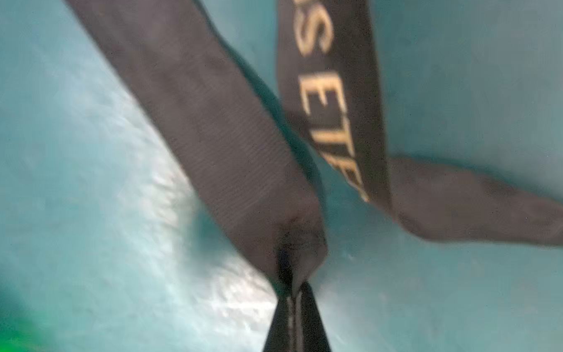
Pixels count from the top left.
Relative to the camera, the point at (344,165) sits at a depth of eight centimetres.
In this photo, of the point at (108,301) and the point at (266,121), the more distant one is the point at (108,301).
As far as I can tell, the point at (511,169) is eight centimetres from the camera.
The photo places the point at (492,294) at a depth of ten centimetres.
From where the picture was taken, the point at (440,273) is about ten centimetres away.
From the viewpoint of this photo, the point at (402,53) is seven centimetres away.
